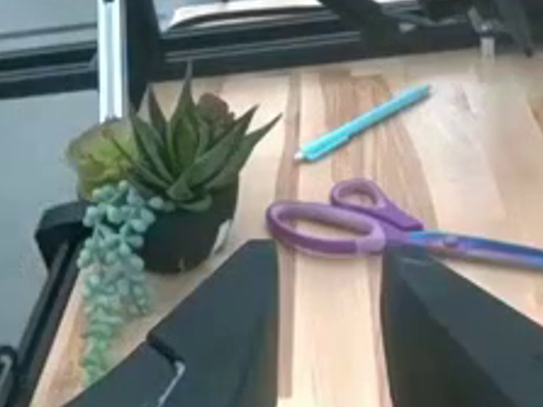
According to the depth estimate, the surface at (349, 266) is 488mm from the camera.
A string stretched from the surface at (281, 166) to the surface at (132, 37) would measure 217mm.
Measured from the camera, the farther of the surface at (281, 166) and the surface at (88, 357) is the surface at (281, 166).
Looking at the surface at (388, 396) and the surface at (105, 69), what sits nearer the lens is the surface at (388, 396).
